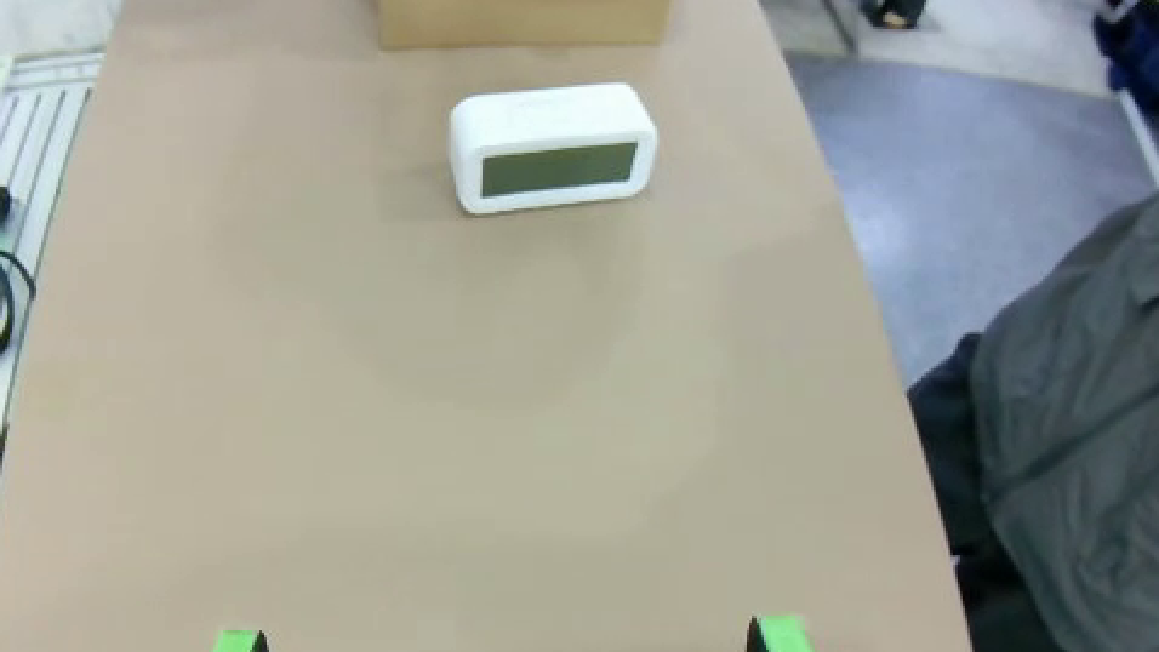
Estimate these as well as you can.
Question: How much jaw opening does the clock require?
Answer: 0.08 metres

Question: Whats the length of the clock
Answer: 0.14 metres

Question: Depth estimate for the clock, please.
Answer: 0.57 metres

